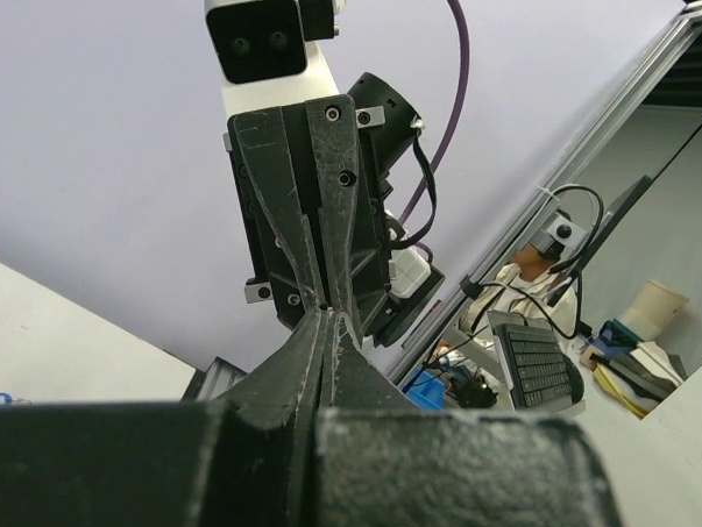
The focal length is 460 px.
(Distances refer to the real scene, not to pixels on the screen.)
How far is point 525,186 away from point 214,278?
1.811 feet

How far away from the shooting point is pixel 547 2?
2.175ft

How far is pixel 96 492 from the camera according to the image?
0.030 metres

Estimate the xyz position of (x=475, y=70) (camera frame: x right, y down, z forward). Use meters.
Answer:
(0.188, -0.292, 0.691)

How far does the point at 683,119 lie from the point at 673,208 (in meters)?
0.880

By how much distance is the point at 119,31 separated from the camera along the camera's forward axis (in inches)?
26.38

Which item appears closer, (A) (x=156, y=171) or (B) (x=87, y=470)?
(B) (x=87, y=470)

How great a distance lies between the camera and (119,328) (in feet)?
2.535

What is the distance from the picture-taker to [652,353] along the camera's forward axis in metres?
2.437

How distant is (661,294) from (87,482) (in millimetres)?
3046

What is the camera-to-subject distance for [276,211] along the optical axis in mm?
194

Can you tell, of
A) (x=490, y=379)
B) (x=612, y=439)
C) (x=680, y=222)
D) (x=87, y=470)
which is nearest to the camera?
(x=87, y=470)

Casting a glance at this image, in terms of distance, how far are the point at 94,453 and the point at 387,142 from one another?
280 millimetres

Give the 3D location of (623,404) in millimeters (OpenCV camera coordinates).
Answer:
(1394, 721, 2335)

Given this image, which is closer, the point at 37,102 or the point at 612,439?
the point at 37,102

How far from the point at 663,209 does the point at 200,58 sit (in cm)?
331.7

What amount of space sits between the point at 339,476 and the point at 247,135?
19.3cm

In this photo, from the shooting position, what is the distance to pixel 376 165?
0.240 metres

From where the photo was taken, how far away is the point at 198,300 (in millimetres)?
816

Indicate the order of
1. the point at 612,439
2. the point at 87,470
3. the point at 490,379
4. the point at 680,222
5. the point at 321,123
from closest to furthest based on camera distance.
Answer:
the point at 87,470
the point at 321,123
the point at 490,379
the point at 612,439
the point at 680,222

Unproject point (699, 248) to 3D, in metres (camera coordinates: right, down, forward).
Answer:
(2.017, -0.088, 2.651)

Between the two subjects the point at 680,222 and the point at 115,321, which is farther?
the point at 680,222

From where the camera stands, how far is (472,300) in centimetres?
78.9
